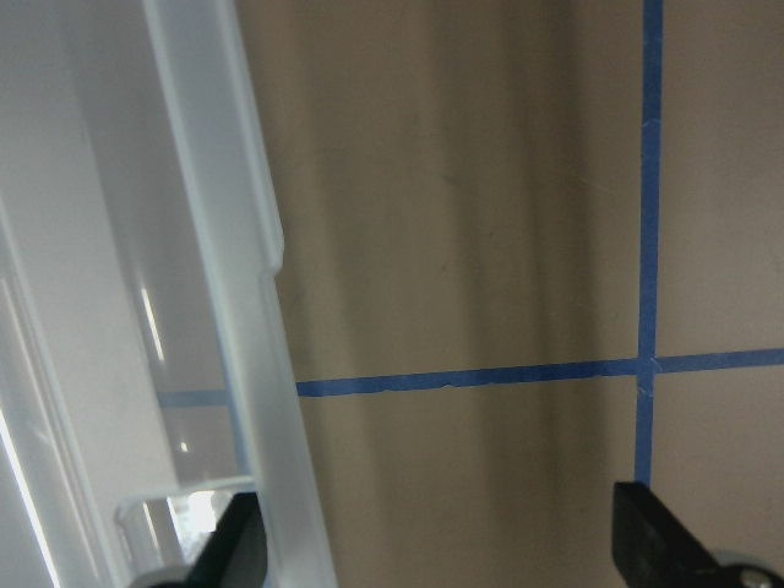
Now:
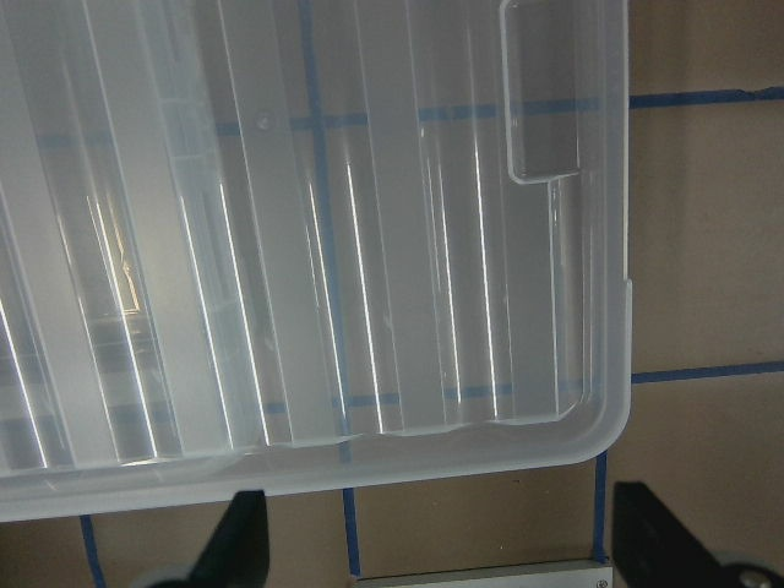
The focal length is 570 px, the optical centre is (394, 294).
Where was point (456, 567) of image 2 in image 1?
out of view
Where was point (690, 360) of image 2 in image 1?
out of view
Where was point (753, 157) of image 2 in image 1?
out of view
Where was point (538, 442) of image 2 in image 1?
out of view
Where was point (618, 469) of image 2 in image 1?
out of view
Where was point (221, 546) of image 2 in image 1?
on the gripper
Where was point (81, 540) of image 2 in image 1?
out of view
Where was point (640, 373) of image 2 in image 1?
out of view
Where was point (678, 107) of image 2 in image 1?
[734, 369]
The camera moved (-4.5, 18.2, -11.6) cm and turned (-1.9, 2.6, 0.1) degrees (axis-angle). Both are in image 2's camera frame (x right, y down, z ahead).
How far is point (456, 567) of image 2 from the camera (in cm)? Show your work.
Same point in image 1: out of view, so can't triangulate
Estimated depth ≈ 56.3 cm
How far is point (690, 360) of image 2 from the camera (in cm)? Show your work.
Same point in image 1: out of view, so can't triangulate
Estimated depth ≈ 51.6 cm
